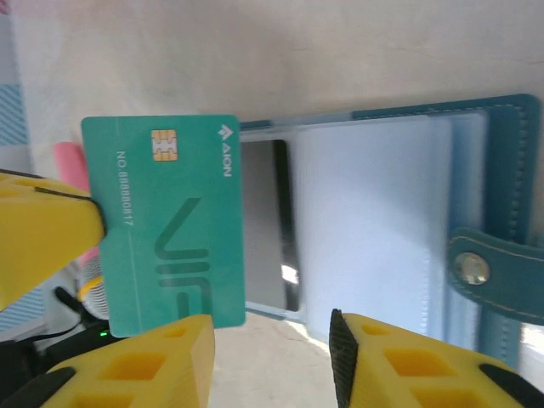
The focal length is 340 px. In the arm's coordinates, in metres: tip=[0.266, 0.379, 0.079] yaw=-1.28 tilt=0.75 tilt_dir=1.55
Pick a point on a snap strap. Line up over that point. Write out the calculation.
Snap strap: pixel (486, 269)
Spot straight below the gripper: (365, 266)
Error right in the picture ~ 0.041 m
Error up in the picture ~ 0.016 m
Picture right, in the arm's axes = (cos(yaw), sin(yaw)) = (cos(-1.28), sin(-1.28)) = (0.287, -0.958)
Picture up, in the arm's axes = (-sin(yaw), cos(yaw)) = (0.958, 0.287)
Move = error right * picture right + error up * picture up = 0.041 * (0.287, -0.958) + 0.016 * (0.958, 0.287) = (0.027, -0.035) m
Target = tip + move = (0.266, 0.379) + (0.027, -0.035) = (0.293, 0.344) m
Distance to move = sqrt(0.027**2 + (-0.035)**2) = 0.044 m
Lined up before the move (within 0.02 m)? 0.044 >= 0.02, so no
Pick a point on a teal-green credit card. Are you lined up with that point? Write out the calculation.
Teal-green credit card: pixel (166, 223)
Spot straight below the gripper: (365, 266)
Error right in the picture ~ -0.053 m
Error up in the picture ~ 0.021 m
Picture right, in the arm's axes = (cos(yaw), sin(yaw)) = (cos(-1.28), sin(-1.28)) = (0.287, -0.958)
Picture up, in the arm's axes = (-sin(yaw), cos(yaw)) = (0.958, 0.287)
Move = error right * picture right + error up * picture up = -0.053 * (0.287, -0.958) + 0.021 * (0.958, 0.287) = (0.005, 0.057) m
Target = tip + move = (0.266, 0.379) + (0.005, 0.057) = (0.271, 0.436) m
Distance to move = sqrt(0.005**2 + 0.057**2) = 0.057 m
Lined up (within 0.02 m)? 0.057 >= 0.02, so no
